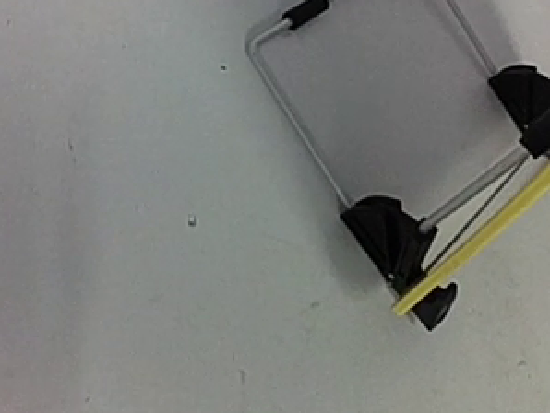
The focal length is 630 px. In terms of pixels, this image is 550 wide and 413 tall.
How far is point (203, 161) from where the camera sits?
0.290 m

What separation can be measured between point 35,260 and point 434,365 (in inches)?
8.19

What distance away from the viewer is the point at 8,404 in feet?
0.753

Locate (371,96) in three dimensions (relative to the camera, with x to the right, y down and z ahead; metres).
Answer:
(0.054, -0.061, 0.343)

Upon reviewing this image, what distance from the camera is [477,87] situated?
38.5cm

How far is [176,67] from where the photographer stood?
0.293 metres

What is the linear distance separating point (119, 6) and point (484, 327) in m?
0.263

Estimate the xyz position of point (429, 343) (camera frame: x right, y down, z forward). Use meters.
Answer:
(0.082, 0.074, 0.325)

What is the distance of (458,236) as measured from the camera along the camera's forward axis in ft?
1.130

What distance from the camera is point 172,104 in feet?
0.947

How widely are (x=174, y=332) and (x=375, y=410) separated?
0.110 meters

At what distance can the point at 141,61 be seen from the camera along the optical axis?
0.286m

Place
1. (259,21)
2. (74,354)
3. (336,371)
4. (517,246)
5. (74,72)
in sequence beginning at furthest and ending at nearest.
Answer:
(517,246), (259,21), (336,371), (74,72), (74,354)

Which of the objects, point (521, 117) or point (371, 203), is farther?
point (521, 117)

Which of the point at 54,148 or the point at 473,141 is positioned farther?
the point at 473,141

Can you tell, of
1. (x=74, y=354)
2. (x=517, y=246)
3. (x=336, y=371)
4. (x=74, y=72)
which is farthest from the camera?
(x=517, y=246)

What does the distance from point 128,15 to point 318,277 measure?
157mm

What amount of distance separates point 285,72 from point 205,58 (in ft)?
0.143

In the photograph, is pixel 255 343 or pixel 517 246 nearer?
pixel 255 343

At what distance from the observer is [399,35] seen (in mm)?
363

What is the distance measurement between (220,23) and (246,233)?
0.108 m

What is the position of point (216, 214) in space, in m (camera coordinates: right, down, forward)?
(-0.027, 0.004, 0.288)

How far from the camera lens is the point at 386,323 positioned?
315mm
